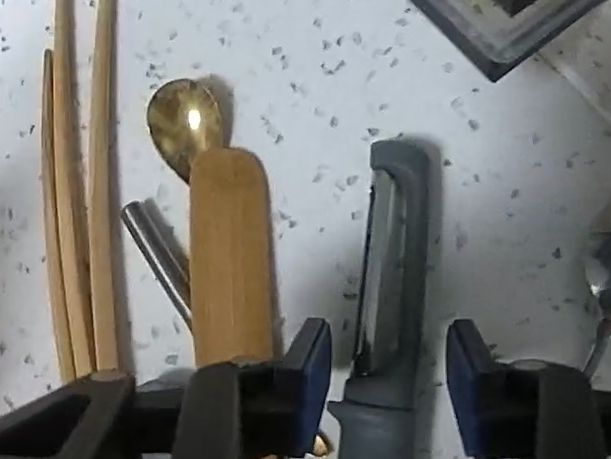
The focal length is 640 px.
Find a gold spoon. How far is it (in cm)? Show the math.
Pixel: (181, 119)
Edge pixels: (156, 150), (216, 95)
Apparent size = sqrt((216 - 156)^2 + (150 - 95)^2) = 81 px
Physical size: about 2.7 cm
Distance = focal length * physical size / apparent size = 640 * 2.7 / 81 = 21.3 cm
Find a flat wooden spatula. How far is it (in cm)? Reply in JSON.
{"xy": [231, 255], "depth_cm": 17.3}
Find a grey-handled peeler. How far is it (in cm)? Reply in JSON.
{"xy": [395, 255], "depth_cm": 18.6}
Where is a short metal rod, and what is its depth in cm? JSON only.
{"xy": [157, 248], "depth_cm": 19.1}
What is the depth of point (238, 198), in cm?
18.1
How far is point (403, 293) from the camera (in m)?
0.183
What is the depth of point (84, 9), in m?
0.225
